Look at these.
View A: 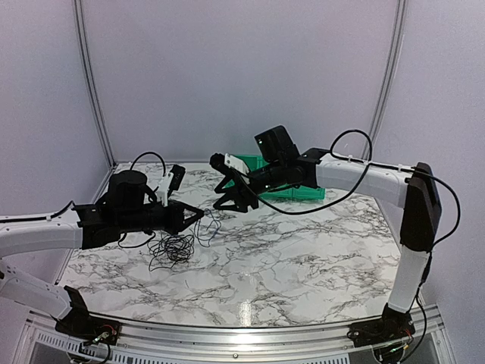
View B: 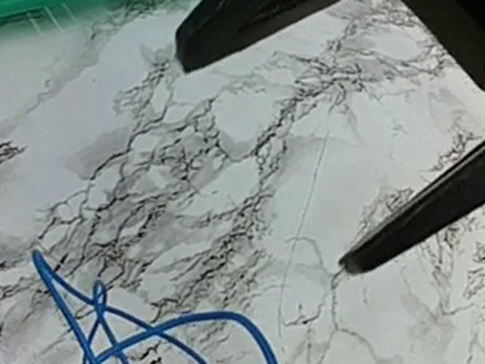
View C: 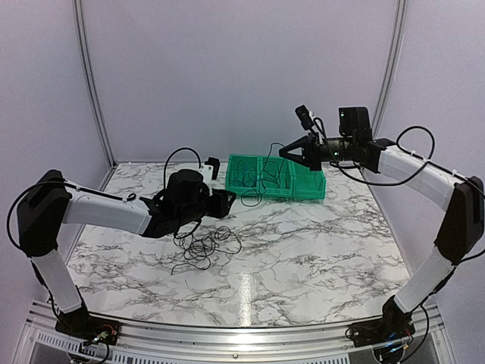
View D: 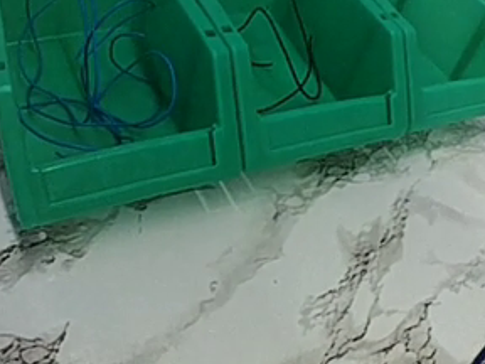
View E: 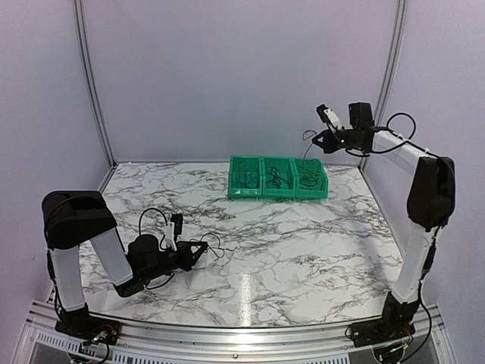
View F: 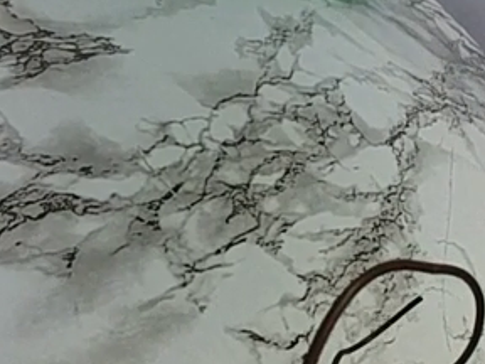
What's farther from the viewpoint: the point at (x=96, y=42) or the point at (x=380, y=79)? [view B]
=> the point at (x=380, y=79)
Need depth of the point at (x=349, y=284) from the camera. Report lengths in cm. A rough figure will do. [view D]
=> 31 centimetres
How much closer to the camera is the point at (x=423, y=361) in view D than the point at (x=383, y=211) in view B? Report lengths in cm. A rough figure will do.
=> 15 centimetres
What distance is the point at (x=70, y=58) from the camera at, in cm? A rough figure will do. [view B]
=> 38 centimetres
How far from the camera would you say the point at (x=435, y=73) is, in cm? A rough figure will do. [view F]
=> 46 centimetres
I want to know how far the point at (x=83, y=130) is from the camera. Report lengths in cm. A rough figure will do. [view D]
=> 34 centimetres
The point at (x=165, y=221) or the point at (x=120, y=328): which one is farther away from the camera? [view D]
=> the point at (x=165, y=221)
